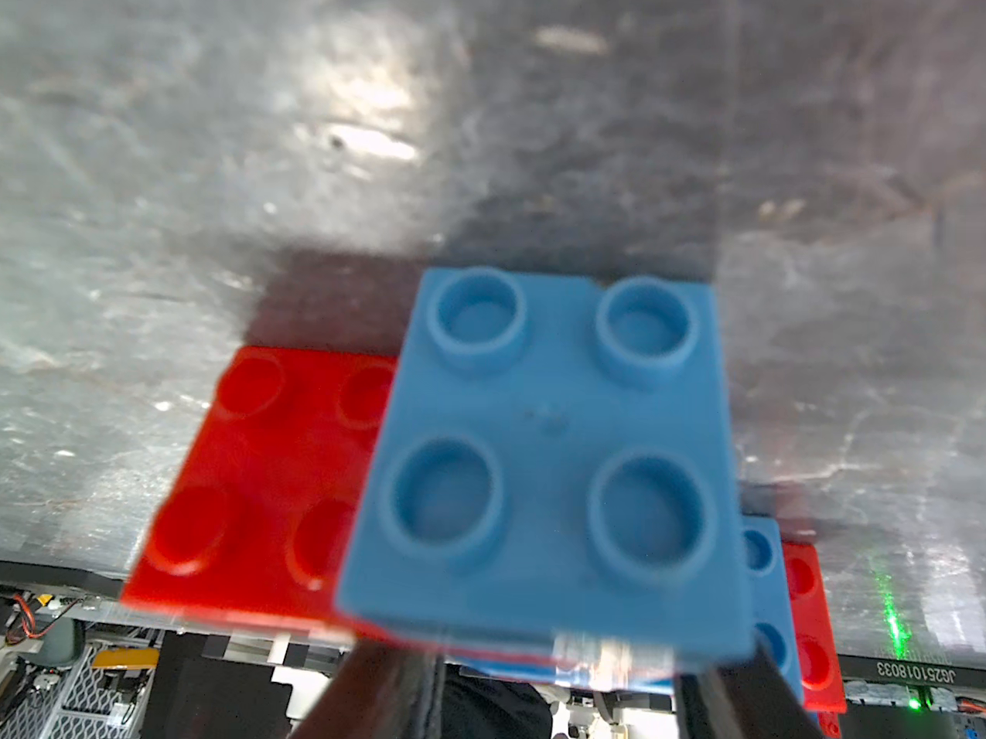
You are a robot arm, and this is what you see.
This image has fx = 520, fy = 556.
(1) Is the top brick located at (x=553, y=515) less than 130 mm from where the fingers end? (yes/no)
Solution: Yes.
